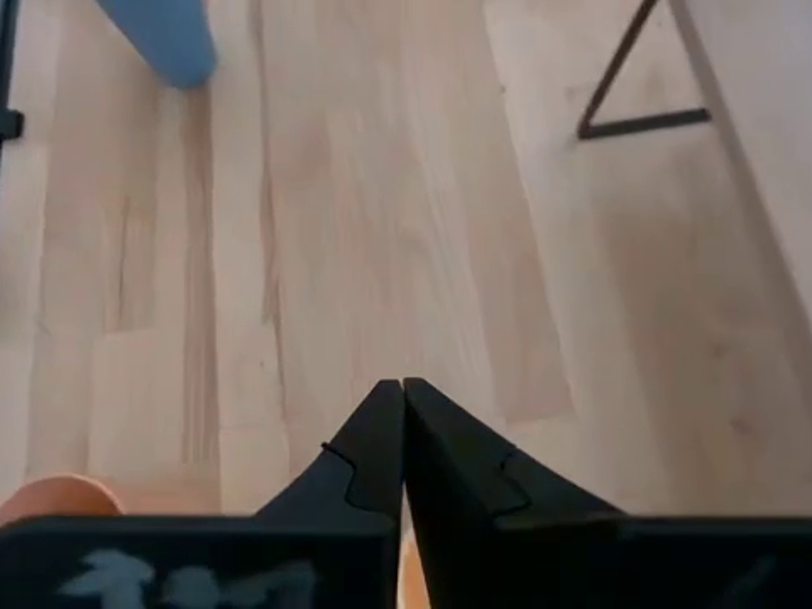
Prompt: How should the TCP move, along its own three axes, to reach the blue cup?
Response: 14.4 cm to the left, 10.8 cm up, 33.9 cm forward

